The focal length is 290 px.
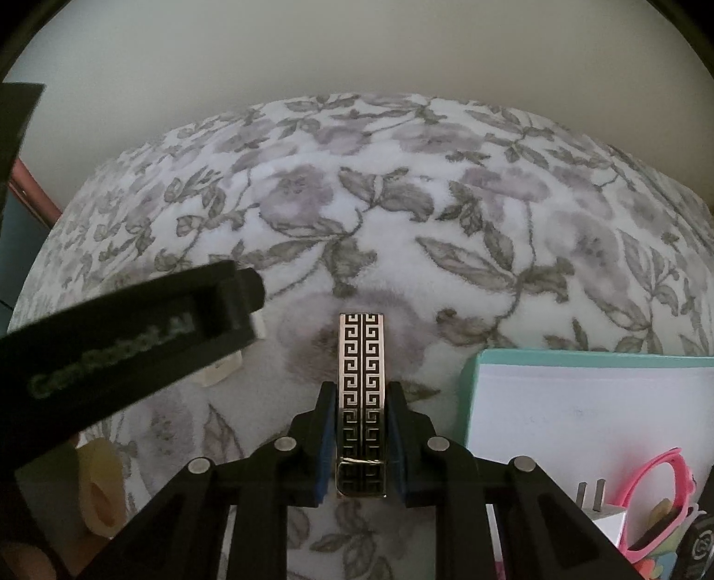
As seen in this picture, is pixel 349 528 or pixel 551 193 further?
pixel 551 193

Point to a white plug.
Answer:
(603,513)

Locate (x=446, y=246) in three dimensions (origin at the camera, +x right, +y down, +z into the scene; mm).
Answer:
(51, -25, 158)

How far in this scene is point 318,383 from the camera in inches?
5.17

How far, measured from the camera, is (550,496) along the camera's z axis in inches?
1.71

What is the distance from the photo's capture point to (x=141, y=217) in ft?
0.790

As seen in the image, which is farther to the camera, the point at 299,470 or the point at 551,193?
the point at 551,193

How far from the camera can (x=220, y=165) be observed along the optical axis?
0.820 feet

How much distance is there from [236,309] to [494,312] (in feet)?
0.402

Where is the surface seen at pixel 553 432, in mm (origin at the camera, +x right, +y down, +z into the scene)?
(93, 65, 98)

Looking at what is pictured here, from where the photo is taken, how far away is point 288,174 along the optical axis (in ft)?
0.704

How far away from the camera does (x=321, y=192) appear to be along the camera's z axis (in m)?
0.194

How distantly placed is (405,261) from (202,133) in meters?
0.358

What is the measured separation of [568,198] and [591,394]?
14.6cm

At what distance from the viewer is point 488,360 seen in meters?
0.100

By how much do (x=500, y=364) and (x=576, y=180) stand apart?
194 mm

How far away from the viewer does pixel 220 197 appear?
0.715 ft

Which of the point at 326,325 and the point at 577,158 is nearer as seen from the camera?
the point at 326,325

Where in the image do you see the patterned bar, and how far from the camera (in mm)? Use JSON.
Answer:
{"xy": [361, 360], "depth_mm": 114}
